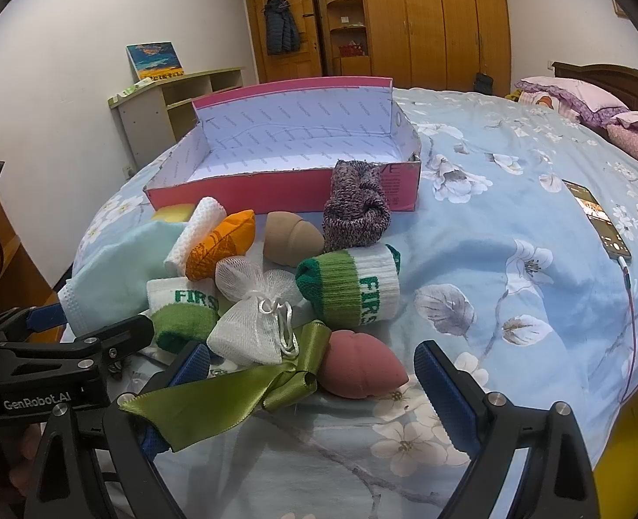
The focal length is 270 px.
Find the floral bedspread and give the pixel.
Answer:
(508, 281)

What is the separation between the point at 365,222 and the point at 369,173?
0.047 m

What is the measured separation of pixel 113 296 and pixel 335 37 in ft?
11.668

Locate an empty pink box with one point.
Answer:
(242,193)

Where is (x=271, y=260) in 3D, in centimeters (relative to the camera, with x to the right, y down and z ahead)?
(-3.7, 0.1, 20.7)

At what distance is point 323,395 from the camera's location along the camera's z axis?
0.139 metres

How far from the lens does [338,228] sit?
15.9 centimetres

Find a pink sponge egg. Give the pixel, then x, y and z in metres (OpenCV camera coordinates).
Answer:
(360, 368), at (0.021, 0.055, 0.128)

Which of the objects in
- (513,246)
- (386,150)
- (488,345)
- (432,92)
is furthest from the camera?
(432,92)

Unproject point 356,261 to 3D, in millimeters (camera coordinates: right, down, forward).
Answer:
(22, 1, 158)

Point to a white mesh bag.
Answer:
[255, 320]

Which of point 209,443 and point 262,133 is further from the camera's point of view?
point 262,133

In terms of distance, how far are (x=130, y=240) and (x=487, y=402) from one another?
0.684ft

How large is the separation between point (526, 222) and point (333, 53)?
3428 mm

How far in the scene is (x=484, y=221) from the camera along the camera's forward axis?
0.681ft

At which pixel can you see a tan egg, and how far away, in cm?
[290, 237], 19.5 cm

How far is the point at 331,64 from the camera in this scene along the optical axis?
8.788ft

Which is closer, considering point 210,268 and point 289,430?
point 289,430

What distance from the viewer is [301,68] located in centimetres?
270.4

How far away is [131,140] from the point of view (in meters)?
1.207

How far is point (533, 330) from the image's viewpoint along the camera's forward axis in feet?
0.484

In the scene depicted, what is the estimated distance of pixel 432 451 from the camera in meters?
0.103

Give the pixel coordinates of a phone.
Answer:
(595, 219)
